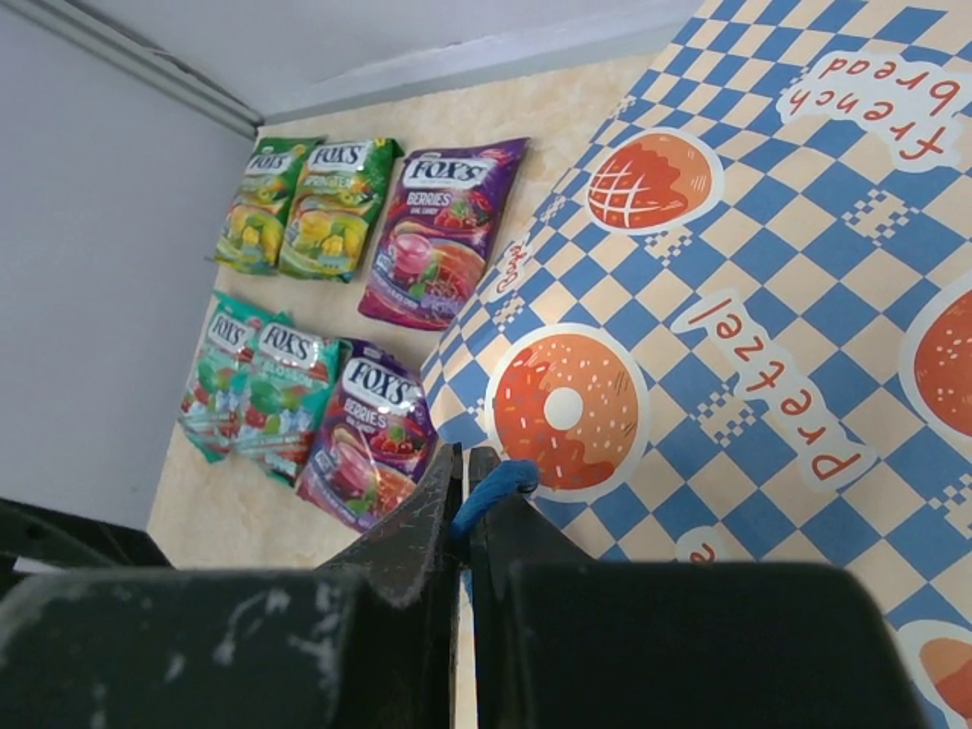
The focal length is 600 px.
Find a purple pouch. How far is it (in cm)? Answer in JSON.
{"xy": [436, 239], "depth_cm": 47.2}
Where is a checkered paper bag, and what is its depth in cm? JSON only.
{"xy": [720, 334], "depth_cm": 16.0}
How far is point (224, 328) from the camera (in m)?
0.661
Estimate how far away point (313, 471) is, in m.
0.518
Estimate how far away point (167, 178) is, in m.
0.751
